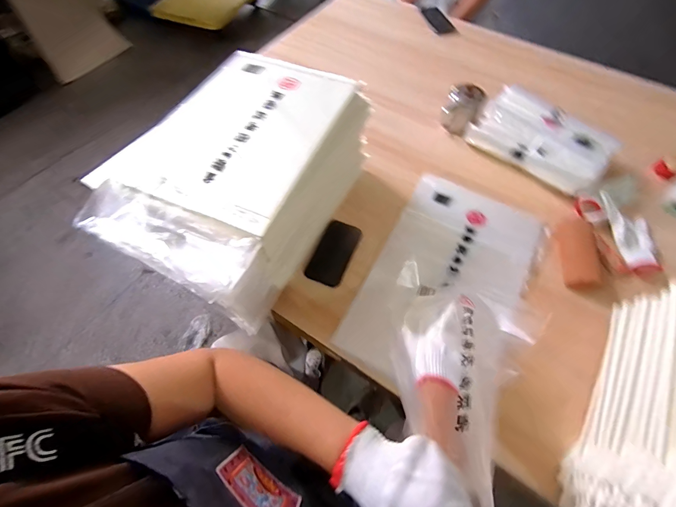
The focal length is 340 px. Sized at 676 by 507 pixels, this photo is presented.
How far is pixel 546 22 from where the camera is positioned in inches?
86.74

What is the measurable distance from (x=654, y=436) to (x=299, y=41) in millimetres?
1281

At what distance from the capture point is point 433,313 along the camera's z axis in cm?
59.1

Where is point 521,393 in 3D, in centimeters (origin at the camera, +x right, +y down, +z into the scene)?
(29.9, 22.8, 55.2)

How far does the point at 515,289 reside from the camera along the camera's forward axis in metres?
0.658

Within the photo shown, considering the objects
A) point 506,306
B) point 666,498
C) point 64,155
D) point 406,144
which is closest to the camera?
point 666,498

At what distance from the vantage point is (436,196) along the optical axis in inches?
31.47

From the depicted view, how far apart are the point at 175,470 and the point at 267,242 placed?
1.038 feet

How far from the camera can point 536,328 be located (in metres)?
0.594

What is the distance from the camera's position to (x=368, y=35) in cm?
123.9

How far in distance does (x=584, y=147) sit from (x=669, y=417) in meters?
0.580

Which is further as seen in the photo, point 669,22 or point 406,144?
point 669,22

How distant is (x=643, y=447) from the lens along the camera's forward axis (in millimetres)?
437

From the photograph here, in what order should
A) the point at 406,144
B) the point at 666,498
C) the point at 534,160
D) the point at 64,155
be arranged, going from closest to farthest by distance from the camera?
the point at 666,498 → the point at 534,160 → the point at 406,144 → the point at 64,155

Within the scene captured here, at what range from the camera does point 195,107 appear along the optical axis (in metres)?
0.678

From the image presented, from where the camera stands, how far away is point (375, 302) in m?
0.657

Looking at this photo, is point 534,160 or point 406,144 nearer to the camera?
point 534,160

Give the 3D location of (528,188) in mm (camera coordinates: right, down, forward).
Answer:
(452, -154, 803)

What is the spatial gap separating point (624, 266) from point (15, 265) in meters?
2.309

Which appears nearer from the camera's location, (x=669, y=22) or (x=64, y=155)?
(x=669, y=22)

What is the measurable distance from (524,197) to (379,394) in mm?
718

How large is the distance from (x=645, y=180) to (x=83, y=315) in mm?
2106

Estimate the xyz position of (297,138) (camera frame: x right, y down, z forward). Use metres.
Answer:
(-0.069, -0.196, 0.577)
